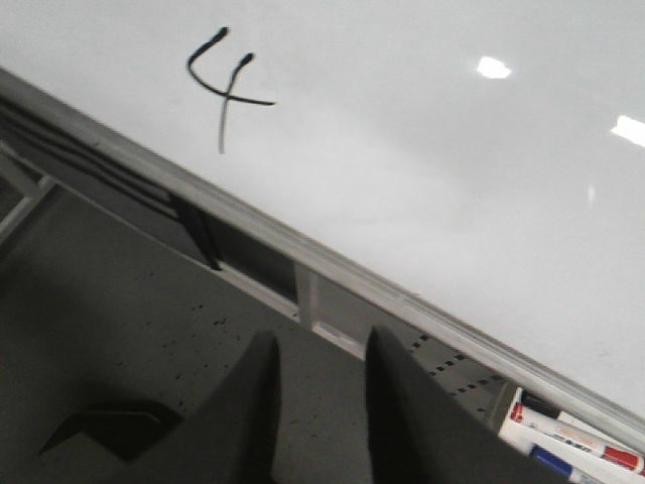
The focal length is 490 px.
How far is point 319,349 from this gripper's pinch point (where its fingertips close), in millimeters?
997

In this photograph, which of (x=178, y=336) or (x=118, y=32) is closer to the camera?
(x=118, y=32)

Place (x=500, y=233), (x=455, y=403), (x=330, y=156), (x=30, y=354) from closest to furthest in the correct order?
1. (x=455, y=403)
2. (x=500, y=233)
3. (x=330, y=156)
4. (x=30, y=354)

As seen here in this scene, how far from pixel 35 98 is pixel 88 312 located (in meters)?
0.868

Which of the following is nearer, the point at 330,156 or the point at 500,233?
the point at 500,233

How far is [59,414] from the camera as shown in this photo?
40.67 inches

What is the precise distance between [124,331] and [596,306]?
103.7 centimetres

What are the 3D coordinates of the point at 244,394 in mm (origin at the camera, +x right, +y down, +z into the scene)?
(-14, 28, 84)

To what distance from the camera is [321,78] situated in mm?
273

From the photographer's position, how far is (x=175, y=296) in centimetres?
112.6

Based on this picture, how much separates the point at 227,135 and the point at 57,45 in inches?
5.50

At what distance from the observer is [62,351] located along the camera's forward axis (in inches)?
42.71

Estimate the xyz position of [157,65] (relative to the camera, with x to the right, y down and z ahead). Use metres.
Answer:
(-0.106, -0.105, 0.313)

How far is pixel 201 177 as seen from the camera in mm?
332

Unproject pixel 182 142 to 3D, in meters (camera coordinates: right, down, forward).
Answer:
(-0.095, -0.059, 0.328)

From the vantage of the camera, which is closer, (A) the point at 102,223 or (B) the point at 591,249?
(B) the point at 591,249

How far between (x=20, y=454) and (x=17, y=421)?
6.6 cm

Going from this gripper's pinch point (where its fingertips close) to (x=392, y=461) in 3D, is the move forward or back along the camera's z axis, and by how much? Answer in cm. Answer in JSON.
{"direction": "back", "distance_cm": 2.9}

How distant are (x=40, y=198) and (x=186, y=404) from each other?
0.586 meters

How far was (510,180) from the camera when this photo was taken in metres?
0.254

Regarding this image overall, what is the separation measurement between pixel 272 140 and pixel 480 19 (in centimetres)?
13.3

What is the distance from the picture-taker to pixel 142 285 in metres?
1.134

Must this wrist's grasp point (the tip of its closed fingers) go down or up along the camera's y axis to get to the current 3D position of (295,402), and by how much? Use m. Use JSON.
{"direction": "down", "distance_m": 0.328}

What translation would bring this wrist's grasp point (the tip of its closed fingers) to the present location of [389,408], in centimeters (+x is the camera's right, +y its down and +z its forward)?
(1.1, 0.0, -2.8)

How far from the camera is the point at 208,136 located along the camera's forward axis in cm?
31.8

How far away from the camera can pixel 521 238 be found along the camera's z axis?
0.264m

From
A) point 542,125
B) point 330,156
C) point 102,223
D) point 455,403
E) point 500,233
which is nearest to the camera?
point 455,403
